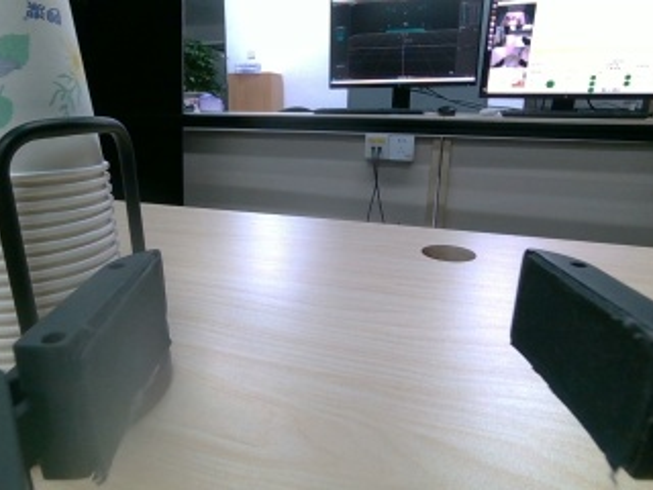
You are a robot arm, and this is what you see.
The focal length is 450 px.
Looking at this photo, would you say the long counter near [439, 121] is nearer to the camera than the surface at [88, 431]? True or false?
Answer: false
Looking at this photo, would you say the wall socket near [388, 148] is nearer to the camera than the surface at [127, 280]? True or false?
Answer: false
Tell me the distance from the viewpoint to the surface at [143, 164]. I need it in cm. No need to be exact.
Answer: ~133 cm
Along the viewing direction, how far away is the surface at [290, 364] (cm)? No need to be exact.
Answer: ~24 cm
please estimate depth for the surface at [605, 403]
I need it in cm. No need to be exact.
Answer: ~7 cm
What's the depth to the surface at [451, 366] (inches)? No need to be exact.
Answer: ~10 in
